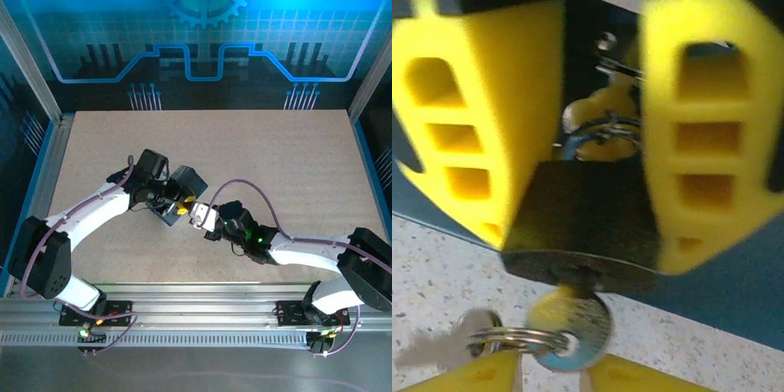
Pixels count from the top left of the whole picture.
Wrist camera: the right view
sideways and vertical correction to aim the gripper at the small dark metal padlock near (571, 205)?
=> Jog 0.4 centimetres right and 3.5 centimetres up.
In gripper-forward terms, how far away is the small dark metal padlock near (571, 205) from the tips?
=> The small dark metal padlock near (571, 205): 0.9 centimetres.
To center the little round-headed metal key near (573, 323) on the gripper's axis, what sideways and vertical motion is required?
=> Move 0.4 centimetres right and 1.7 centimetres up.
